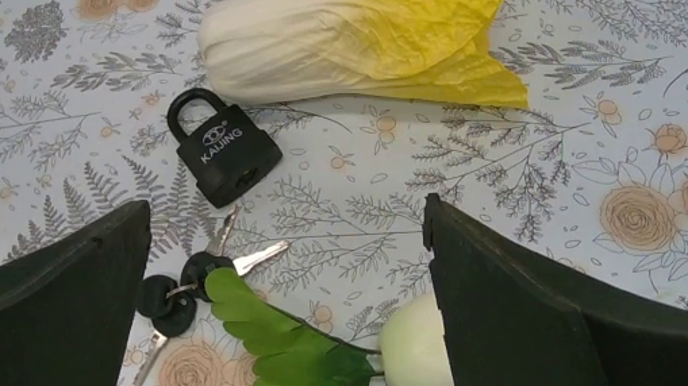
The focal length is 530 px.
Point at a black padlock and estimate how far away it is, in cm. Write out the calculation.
Location: (229, 153)
Edges: (186, 165), (245, 116)
Apparent size = sqrt((245 - 186)**2 + (165 - 116)**2) = 77 px
Real size ~ 5.1 cm
Depth = focal length * real size / apparent size = 530 * 5.1 / 77 = 35.1 cm
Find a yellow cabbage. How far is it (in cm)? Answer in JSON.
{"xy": [388, 23], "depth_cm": 29.7}
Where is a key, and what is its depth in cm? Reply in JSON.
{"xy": [169, 327], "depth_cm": 32.6}
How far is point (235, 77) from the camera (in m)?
0.333
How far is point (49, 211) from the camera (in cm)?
38.2
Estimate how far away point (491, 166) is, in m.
0.333
